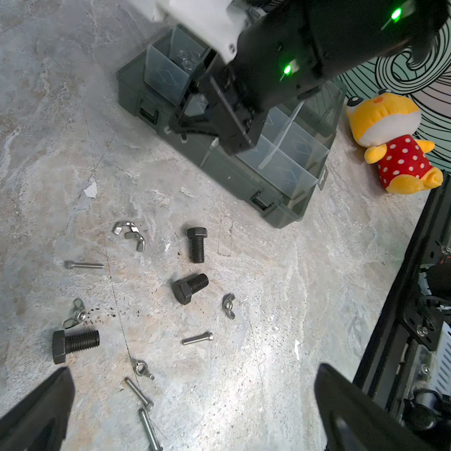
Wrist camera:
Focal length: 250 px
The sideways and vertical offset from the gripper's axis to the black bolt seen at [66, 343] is 120 millimeters left and 107 millimeters down.
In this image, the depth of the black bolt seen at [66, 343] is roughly 235 millimeters.
